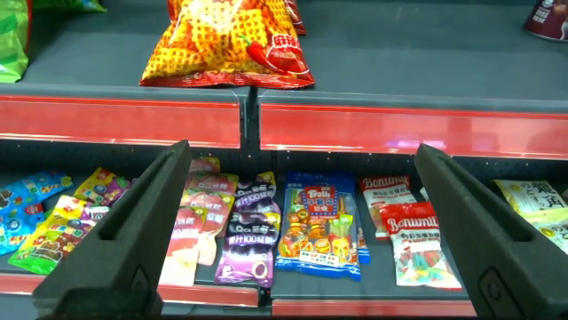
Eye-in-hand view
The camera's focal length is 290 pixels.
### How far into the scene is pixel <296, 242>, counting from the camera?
about 55.9 centimeters

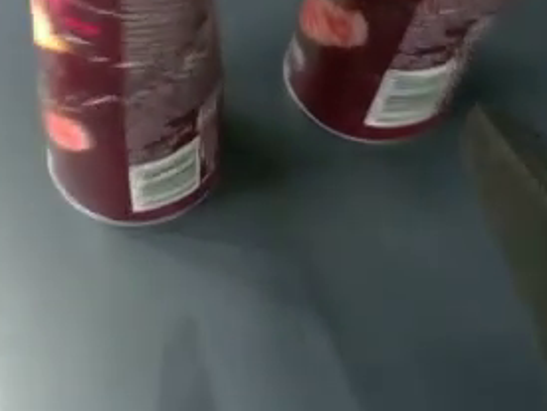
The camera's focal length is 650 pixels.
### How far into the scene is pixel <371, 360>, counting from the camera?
about 23.2 centimeters

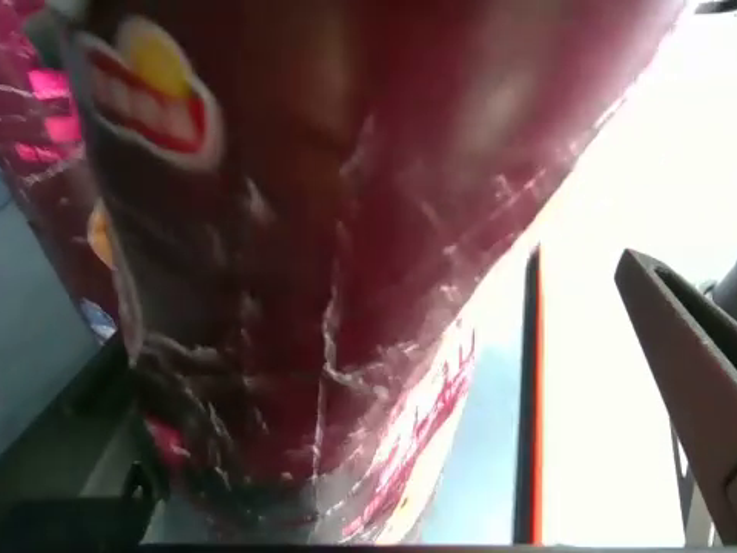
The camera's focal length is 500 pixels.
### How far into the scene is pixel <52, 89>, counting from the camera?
about 11.6 centimeters

